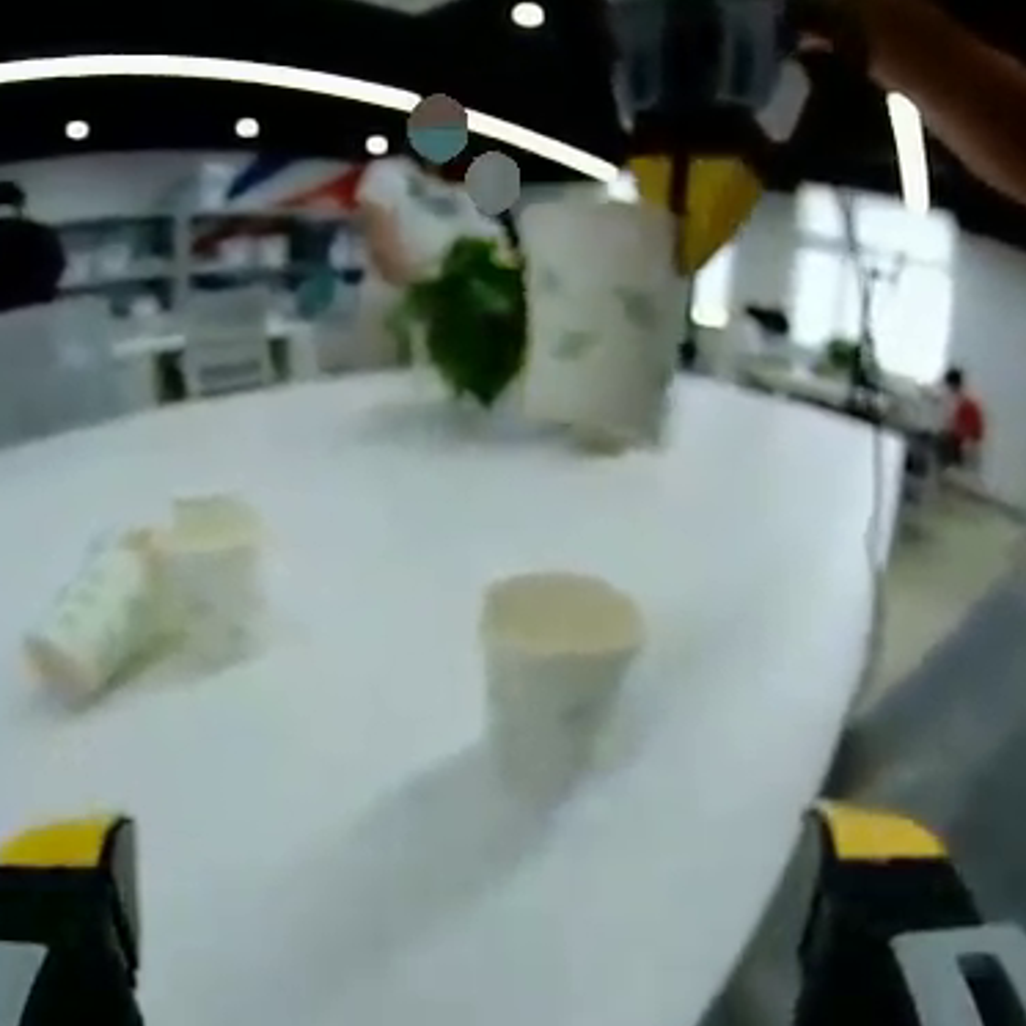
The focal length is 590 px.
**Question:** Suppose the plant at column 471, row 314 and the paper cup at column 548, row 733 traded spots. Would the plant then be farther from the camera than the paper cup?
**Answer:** no

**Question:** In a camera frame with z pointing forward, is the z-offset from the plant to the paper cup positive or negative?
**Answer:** negative

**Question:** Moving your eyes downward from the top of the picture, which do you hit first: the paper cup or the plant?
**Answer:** the plant

